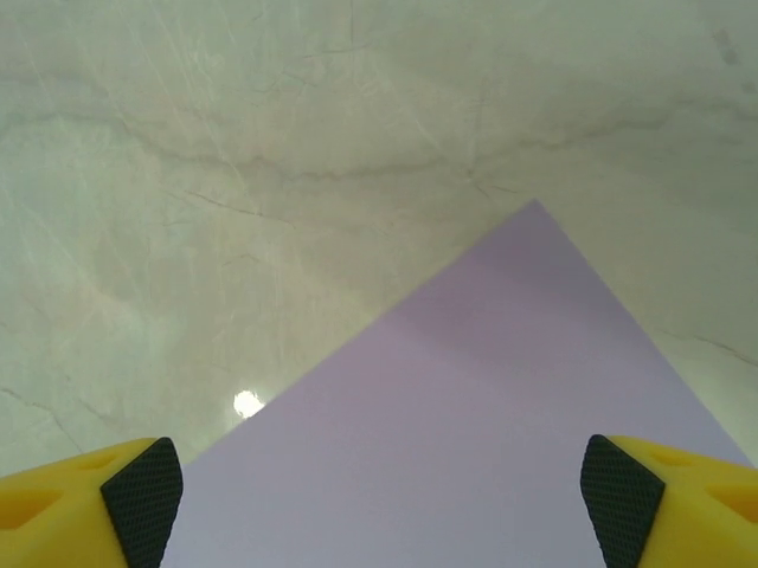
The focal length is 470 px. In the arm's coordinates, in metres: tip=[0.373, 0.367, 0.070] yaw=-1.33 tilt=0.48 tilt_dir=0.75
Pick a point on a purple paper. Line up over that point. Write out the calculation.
Purple paper: pixel (428, 449)
Spot straight below the gripper: (423, 389)
Error right in the image ≈ 0.001 m
Error up in the image ≈ -0.020 m
Image right, in the arm's axes = (cos(yaw), sin(yaw)) = (cos(-1.33), sin(-1.33)) = (0.238, -0.971)
Image up, in the arm's axes = (-sin(yaw), cos(yaw)) = (0.971, 0.238)
Move = error right × image right + error up × image up = 0.001 × (0.238, -0.971) + (-0.020) × (0.971, 0.238) = (-0.019, -0.006) m
Target = tip + move = (0.373, 0.367) + (-0.019, -0.006) = (0.354, 0.361) m
Length of the move = √((-0.019)² + (-0.006)²) = 0.01992 m
Lined up already (within 0.02 m)? 0.01992 < 0.02, so yes
